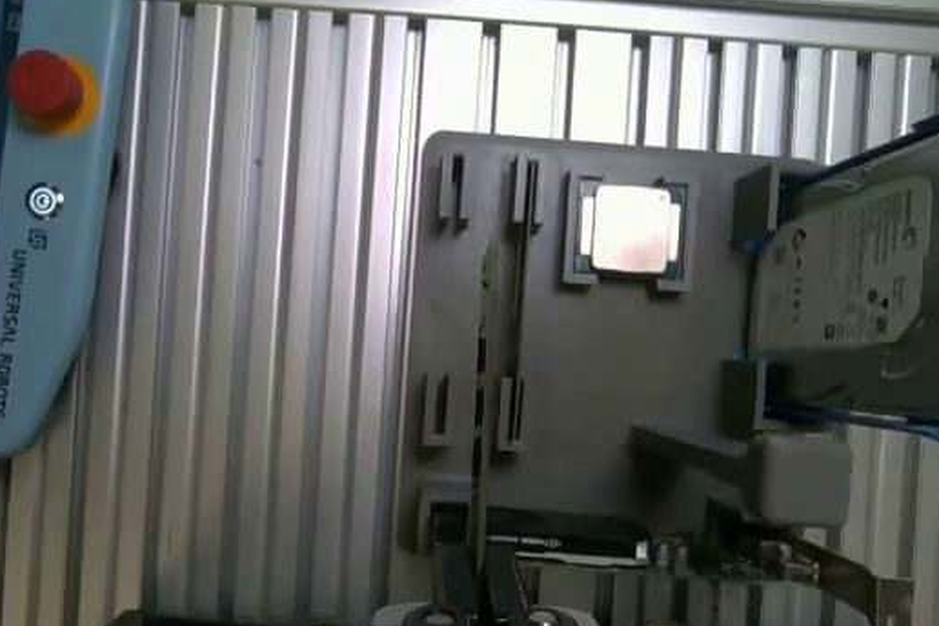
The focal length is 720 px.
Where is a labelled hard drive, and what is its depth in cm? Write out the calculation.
Pixel: (876, 284)
Endpoints: (871, 161), (871, 413)
Size in the image = 413 - 161 = 252 px
True size ≈ 9.9 cm
Distance = focal length × true size / size in the image = 720 × 9.9 / 252 = 28.3 cm
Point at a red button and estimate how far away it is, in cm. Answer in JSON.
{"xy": [46, 86], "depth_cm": 31.2}
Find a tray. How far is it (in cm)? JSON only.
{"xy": [595, 393], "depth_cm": 36.7}
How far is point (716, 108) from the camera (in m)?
0.378
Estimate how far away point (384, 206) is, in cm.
37.4
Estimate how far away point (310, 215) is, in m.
0.373
